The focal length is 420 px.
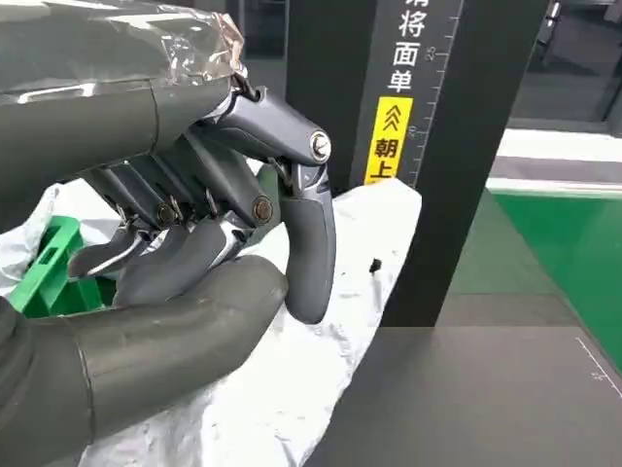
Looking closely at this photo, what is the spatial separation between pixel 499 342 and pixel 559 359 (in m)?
0.05

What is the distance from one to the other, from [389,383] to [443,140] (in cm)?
20.0

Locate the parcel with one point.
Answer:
(297,388)

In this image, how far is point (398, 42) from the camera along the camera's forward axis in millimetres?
249

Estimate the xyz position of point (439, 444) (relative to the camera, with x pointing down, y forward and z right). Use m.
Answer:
(0.155, 0.309, 0.094)

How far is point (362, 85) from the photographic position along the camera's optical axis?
0.26 meters

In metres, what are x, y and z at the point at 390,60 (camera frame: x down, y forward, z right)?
(-0.105, 0.255, 0.048)

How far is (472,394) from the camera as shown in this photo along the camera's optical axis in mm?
347

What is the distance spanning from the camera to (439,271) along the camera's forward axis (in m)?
0.36

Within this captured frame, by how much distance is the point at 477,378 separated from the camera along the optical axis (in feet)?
1.18

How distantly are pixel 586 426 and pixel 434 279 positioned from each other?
157 mm

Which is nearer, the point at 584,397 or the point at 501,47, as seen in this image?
the point at 501,47

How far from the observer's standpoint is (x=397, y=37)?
24.8 cm

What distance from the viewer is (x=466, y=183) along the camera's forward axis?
1.022ft

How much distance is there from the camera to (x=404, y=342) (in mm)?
386

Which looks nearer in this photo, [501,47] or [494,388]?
[501,47]

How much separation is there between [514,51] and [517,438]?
274 millimetres
